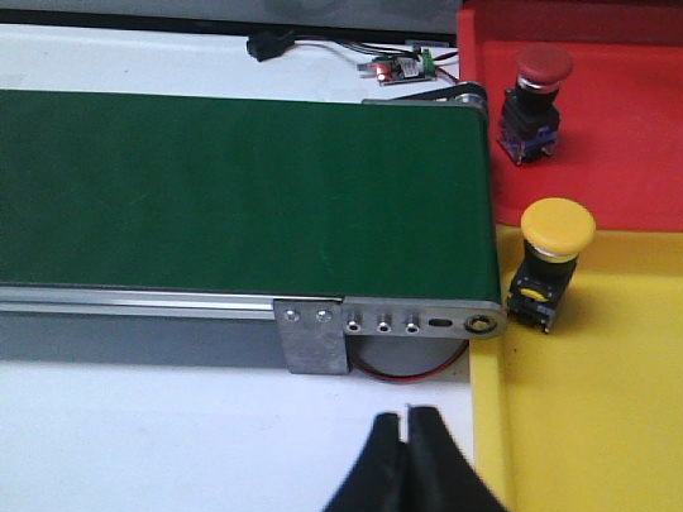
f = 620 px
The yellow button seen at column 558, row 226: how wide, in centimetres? Around 3.7cm.
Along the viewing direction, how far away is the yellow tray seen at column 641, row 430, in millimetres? Around 334mm.
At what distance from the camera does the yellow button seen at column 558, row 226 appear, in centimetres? Around 31.8cm.
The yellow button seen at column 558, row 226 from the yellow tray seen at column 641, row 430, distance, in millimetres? Around 119mm.
